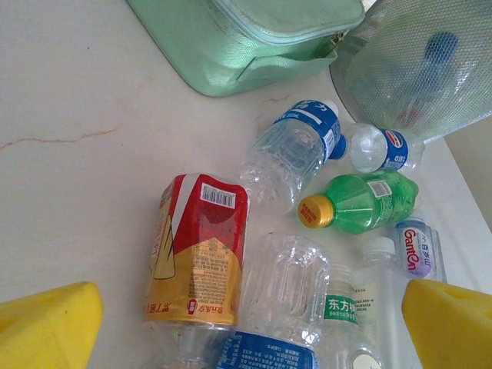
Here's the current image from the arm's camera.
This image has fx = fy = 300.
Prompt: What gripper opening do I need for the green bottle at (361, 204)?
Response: Around 5.6 cm

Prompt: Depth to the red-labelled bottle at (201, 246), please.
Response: Around 17.6 cm

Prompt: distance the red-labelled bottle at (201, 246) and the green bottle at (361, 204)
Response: Around 17.1 cm

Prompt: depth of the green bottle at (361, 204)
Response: Around 28.2 cm

